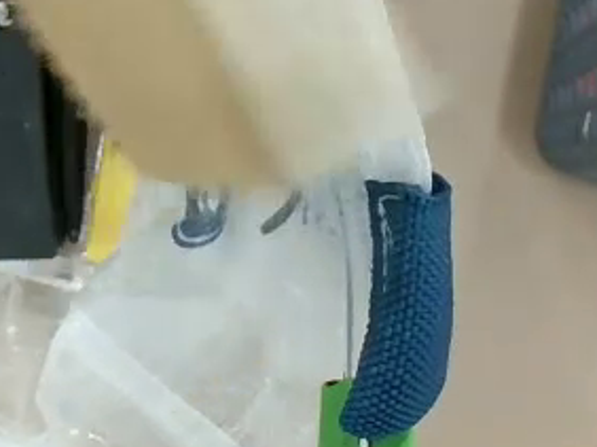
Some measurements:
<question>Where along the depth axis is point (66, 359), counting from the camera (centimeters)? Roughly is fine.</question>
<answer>The depth is 34 centimeters.</answer>
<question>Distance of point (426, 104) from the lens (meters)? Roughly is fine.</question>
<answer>Somewhere near 0.35 meters.</answer>
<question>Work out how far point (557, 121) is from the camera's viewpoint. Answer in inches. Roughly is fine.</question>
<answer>The camera is 13 inches from point (557, 121).</answer>
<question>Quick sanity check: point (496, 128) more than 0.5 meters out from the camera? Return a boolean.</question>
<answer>False</answer>
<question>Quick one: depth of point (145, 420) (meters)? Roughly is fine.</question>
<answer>Point (145, 420) sits about 0.34 meters away.</answer>
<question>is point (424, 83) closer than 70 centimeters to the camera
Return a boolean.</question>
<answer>True</answer>
